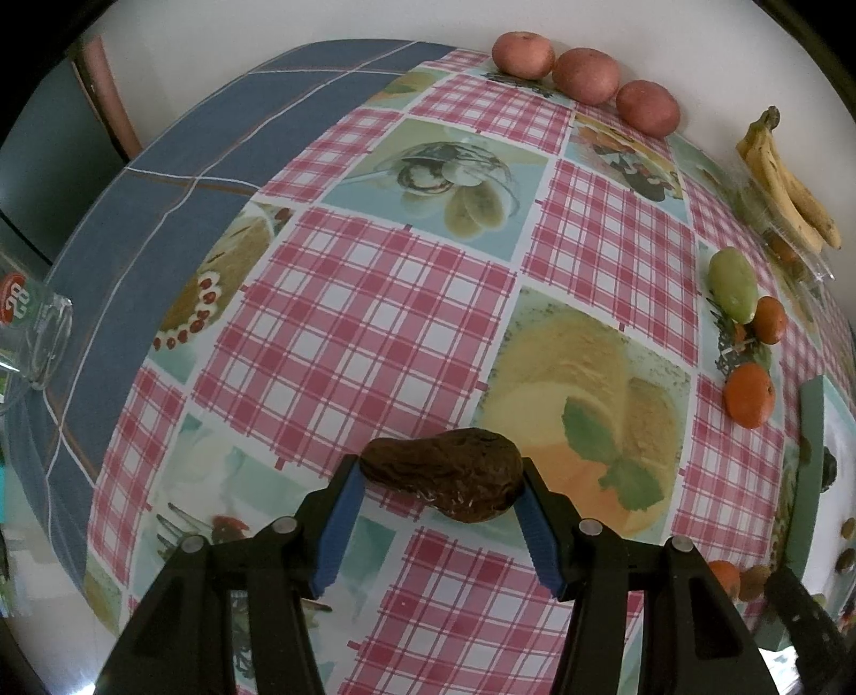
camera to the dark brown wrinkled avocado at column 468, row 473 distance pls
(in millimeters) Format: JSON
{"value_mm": 102}
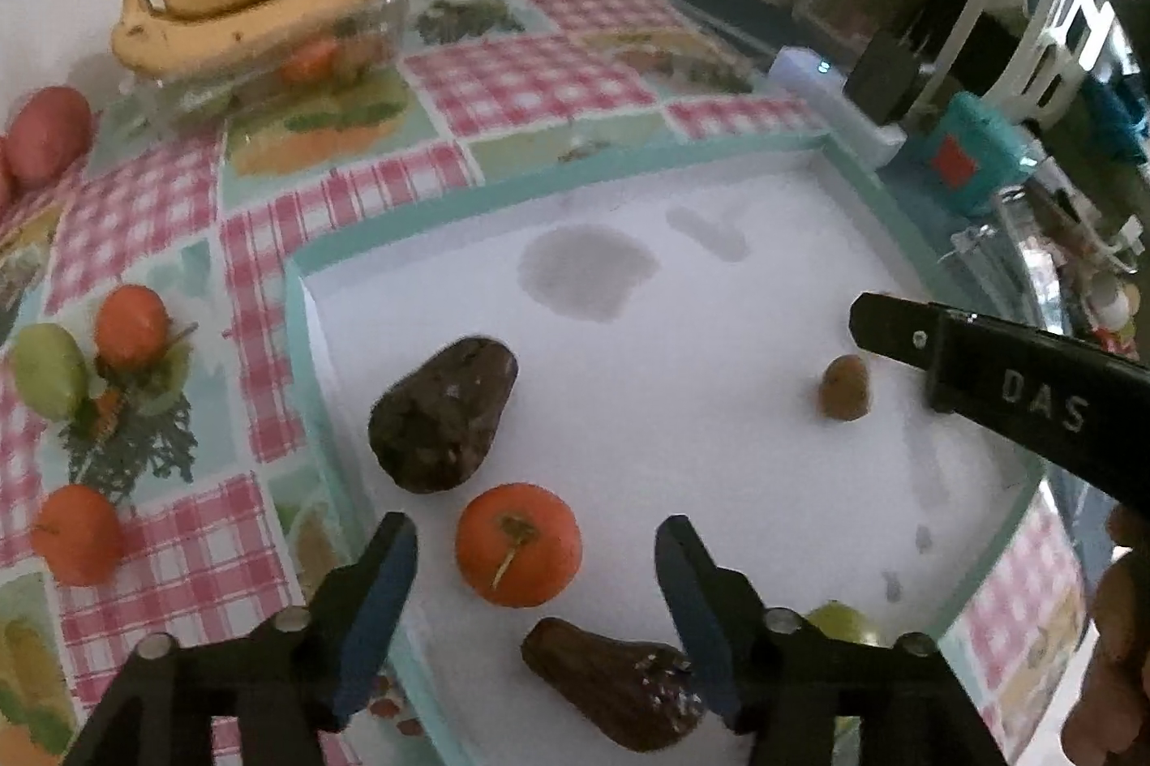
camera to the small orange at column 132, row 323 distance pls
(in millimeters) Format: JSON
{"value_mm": 151}
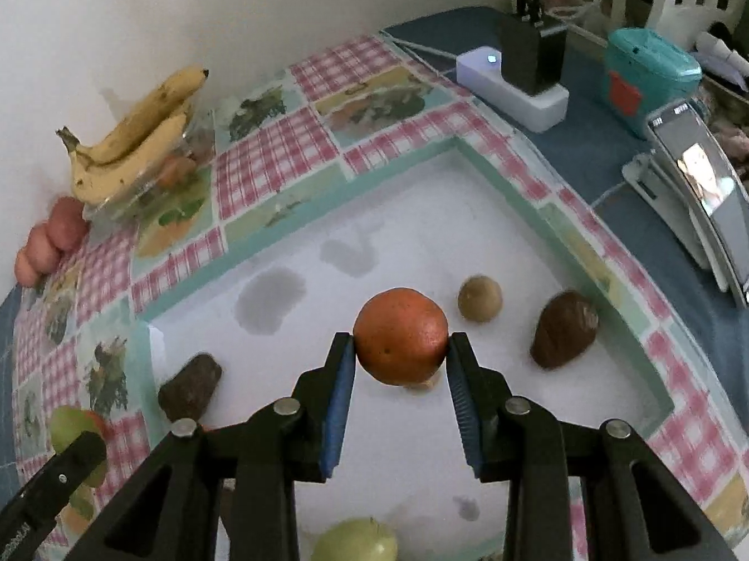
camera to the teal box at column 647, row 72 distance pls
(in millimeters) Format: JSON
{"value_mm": 197}
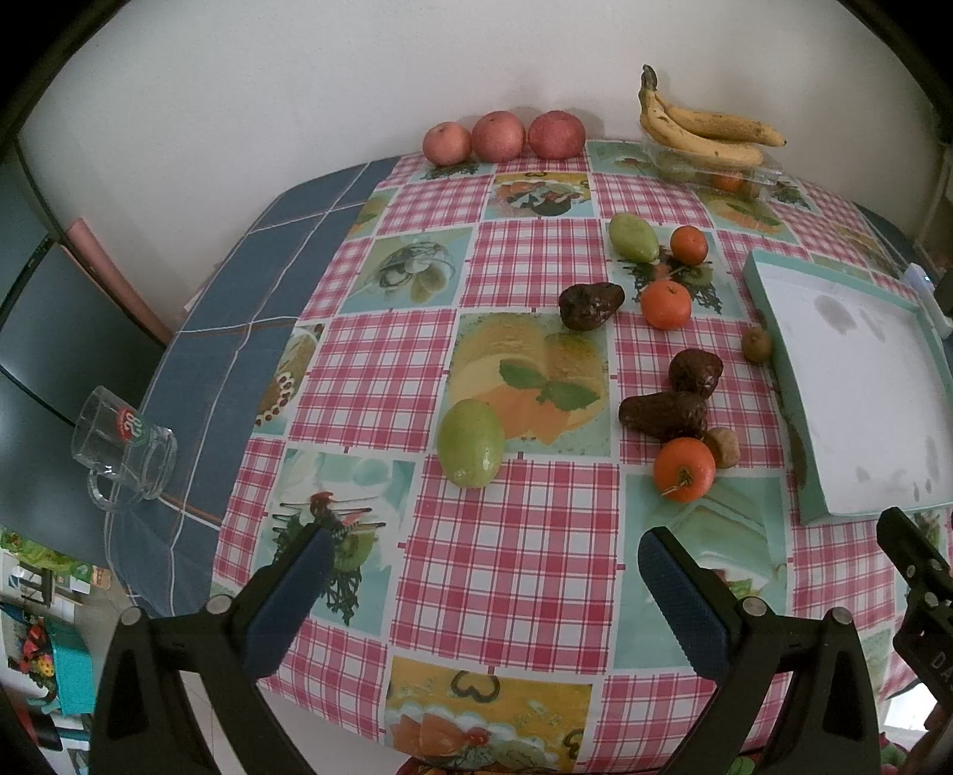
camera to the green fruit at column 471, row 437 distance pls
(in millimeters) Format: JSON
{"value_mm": 201}
